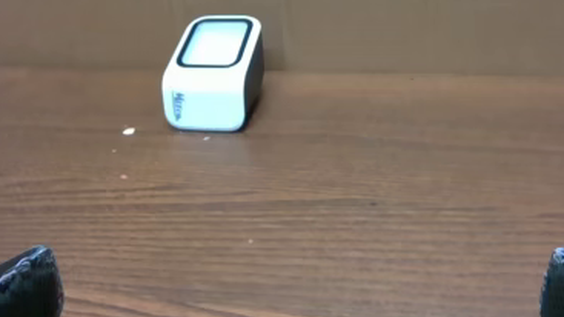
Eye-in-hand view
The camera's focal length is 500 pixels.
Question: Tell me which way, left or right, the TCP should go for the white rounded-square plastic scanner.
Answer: Left.

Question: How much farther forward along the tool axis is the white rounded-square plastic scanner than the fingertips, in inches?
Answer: ~16.2in.

